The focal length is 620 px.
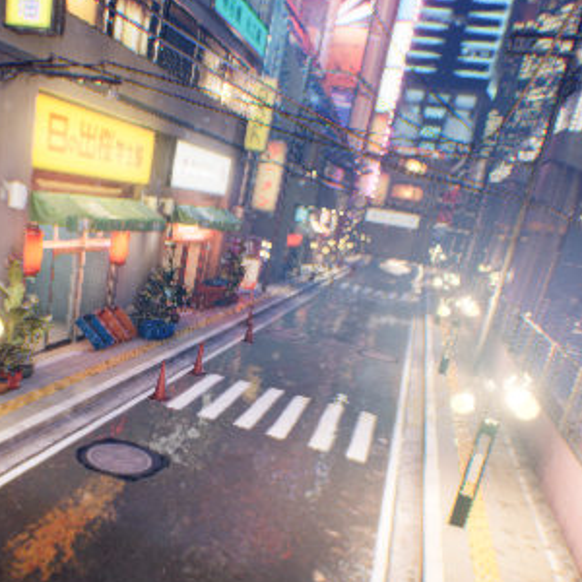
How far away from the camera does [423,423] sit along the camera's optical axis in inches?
561

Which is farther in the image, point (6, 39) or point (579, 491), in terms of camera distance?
point (6, 39)

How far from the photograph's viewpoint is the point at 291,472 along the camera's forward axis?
10.4 metres

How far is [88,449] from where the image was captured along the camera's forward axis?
948 cm

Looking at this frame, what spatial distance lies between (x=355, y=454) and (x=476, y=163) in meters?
26.2

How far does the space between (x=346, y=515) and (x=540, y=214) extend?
27.5m

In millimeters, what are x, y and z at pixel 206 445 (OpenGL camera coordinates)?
(-1518, -2782, -10760)

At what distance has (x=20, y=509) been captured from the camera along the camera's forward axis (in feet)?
23.8

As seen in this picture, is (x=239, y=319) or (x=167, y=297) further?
(x=239, y=319)

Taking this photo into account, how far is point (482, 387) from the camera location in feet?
62.4

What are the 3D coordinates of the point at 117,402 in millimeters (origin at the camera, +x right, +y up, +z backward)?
(-3486, -2244, -11883)

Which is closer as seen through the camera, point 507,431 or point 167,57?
point 507,431

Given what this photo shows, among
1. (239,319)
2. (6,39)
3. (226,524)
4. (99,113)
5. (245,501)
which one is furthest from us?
(239,319)

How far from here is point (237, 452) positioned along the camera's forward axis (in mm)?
10724

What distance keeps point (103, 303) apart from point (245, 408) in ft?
19.0

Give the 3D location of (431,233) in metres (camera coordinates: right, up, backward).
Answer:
(16.18, 6.11, -81.61)

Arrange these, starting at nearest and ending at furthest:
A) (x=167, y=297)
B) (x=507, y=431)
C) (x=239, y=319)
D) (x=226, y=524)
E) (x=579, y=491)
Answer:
(x=226, y=524), (x=579, y=491), (x=507, y=431), (x=167, y=297), (x=239, y=319)

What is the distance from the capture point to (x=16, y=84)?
1065cm

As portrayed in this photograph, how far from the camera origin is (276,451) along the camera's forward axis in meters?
11.2

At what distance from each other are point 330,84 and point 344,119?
3021mm

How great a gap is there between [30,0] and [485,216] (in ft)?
206

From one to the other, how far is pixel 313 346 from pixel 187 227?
18.9ft

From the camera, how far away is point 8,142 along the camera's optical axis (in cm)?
1066
